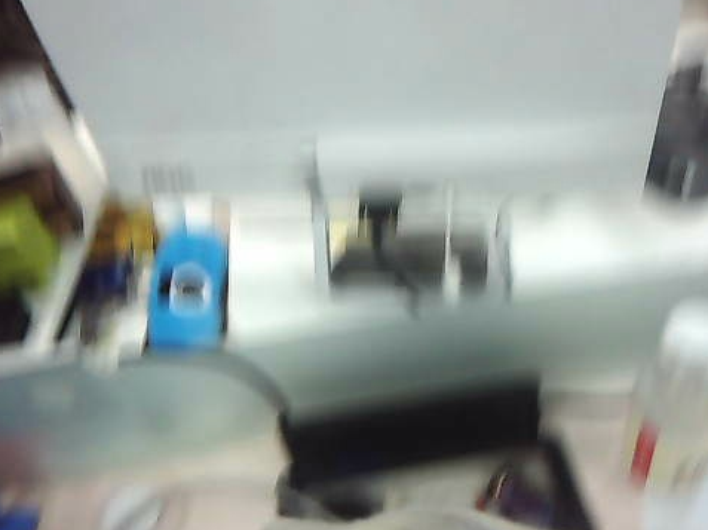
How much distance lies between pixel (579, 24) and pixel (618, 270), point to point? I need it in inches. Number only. 7.7
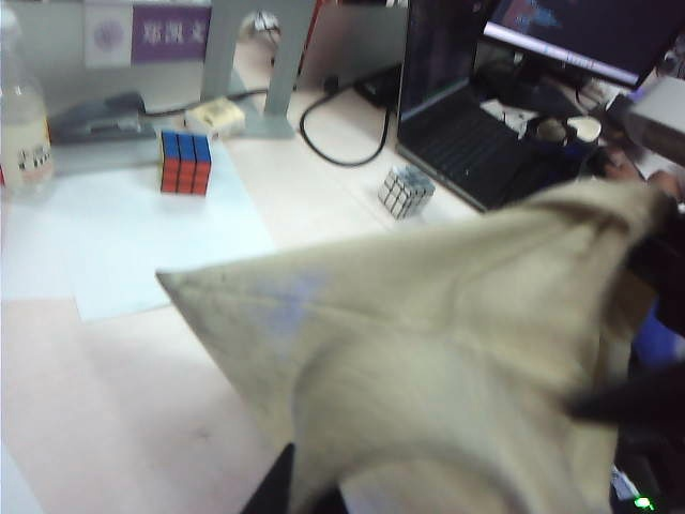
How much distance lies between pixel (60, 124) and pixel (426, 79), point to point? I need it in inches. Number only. 24.5
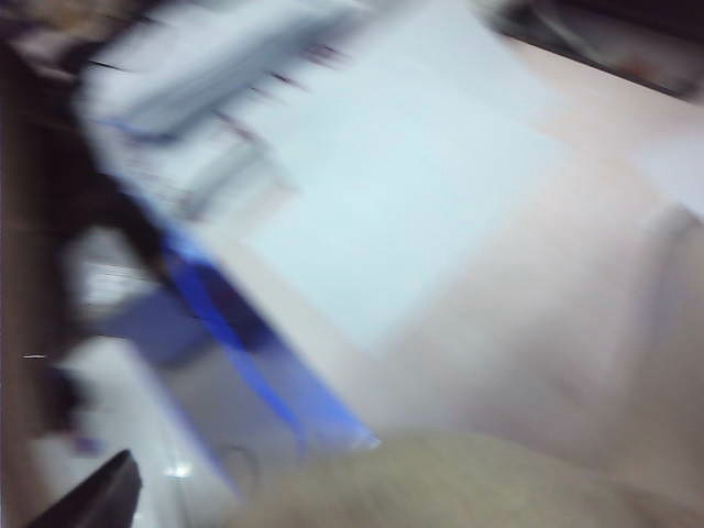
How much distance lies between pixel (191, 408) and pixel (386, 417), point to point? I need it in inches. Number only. 43.4
